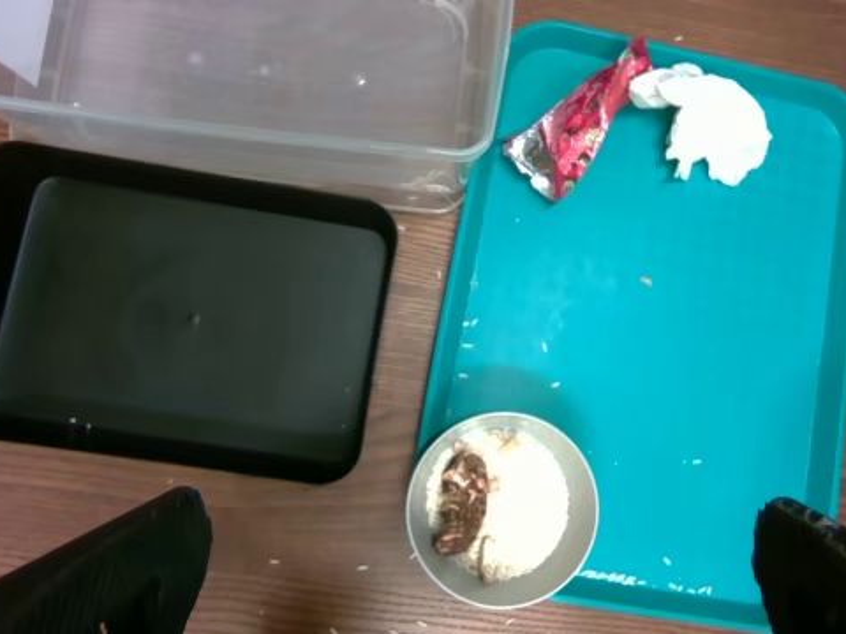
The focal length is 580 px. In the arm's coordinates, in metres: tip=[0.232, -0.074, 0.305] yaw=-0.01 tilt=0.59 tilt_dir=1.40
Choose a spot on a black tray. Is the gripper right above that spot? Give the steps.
Black tray: pixel (155, 328)
Where the gripper would land: (434, 423)
Offset right in the image ≈ -0.191 m
Offset up in the image ≈ 0.062 m
Image right, in the arm's axes = (cos(yaw), sin(yaw)) = (cos(-0.01), sin(-0.01)) = (1.000, -0.010)
Image up, in the arm's axes = (-sin(yaw), cos(yaw)) = (0.010, 1.000)
Move = offset right * image right + offset up * image up = -0.191 * (1.000, -0.010) + 0.062 * (0.010, 1.000) = (-0.190, 0.064) m
Target = tip + move = (0.232, -0.074) + (-0.190, 0.064) = (0.042, -0.010) m
Length of the move = sqrt((-0.190)^2 + 0.064^2) = 0.200 m
Lined up (within 0.02 m)? 0.200 >= 0.02, so no
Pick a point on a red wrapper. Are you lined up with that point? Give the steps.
Red wrapper: pixel (550, 152)
Where the gripper would land: (434, 423)
Offset right in the image ≈ 0.077 m
Offset up in the image ≈ 0.191 m
Image right, in the arm's axes = (cos(yaw), sin(yaw)) = (cos(-0.01), sin(-0.01)) = (1.000, -0.010)
Image up, in the arm's axes = (-sin(yaw), cos(yaw)) = (0.010, 1.000)
Move = offset right * image right + offset up * image up = 0.077 * (1.000, -0.010) + 0.191 * (0.010, 1.000) = (0.079, 0.190) m
Target = tip + move = (0.232, -0.074) + (0.079, 0.190) = (0.311, 0.116) m
Length of the move = sqrt(0.079^2 + 0.190^2) = 0.206 m
Lined up (within 0.02 m)? 0.206 >= 0.02, so no
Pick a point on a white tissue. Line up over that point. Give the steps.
White tissue: pixel (719, 131)
Where the gripper would land: (434, 423)
Offset right in the image ≈ 0.198 m
Offset up in the image ≈ 0.209 m
Image right, in the arm's axes = (cos(yaw), sin(yaw)) = (cos(-0.01), sin(-0.01)) = (1.000, -0.010)
Image up, in the arm's axes = (-sin(yaw), cos(yaw)) = (0.010, 1.000)
Move = offset right * image right + offset up * image up = 0.198 * (1.000, -0.010) + 0.209 * (0.010, 1.000) = (0.200, 0.207) m
Target = tip + move = (0.232, -0.074) + (0.200, 0.207) = (0.432, 0.133) m
Length of the move = sqrt(0.200^2 + 0.207^2) = 0.288 m
Already lined up (within 0.02 m)? 0.288 >= 0.02, so no
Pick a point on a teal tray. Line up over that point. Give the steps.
Teal tray: pixel (684, 370)
Where the gripper would land: (434, 423)
Offset right in the image ≈ 0.183 m
Offset up in the image ≈ 0.039 m
Image right, in the arm's axes = (cos(yaw), sin(yaw)) = (cos(-0.01), sin(-0.01)) = (1.000, -0.010)
Image up, in the arm's axes = (-sin(yaw), cos(yaw)) = (0.010, 1.000)
Move = offset right * image right + offset up * image up = 0.183 * (1.000, -0.010) + 0.039 * (0.010, 1.000) = (0.183, 0.037) m
Target = tip + move = (0.232, -0.074) + (0.183, 0.037) = (0.415, -0.037) m
Length of the move = sqrt(0.183^2 + 0.037^2) = 0.187 m
Already lined up (within 0.02 m)? 0.187 >= 0.02, so no
